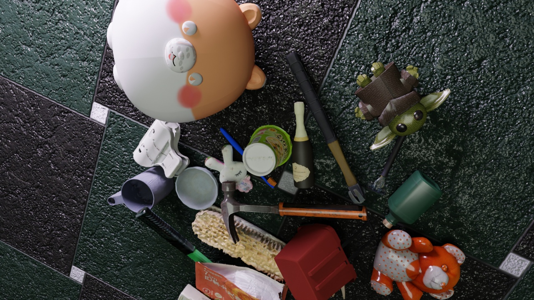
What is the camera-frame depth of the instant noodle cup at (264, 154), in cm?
81.0
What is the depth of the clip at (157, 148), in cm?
87.2
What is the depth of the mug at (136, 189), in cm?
91.3
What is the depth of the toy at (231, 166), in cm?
88.0
